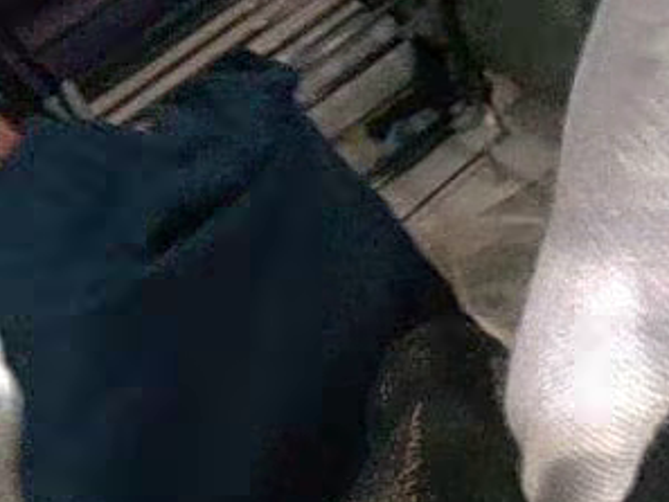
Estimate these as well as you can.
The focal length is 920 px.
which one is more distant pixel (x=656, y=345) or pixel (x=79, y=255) pixel (x=79, y=255)
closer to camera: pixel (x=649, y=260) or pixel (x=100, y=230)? pixel (x=649, y=260)
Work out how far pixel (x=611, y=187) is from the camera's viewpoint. roughly 6.0 centimetres
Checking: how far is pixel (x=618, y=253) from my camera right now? roughly 5.9 centimetres
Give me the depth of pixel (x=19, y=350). roughly 26.7 centimetres
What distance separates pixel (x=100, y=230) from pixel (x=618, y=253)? roughly 24.9 centimetres
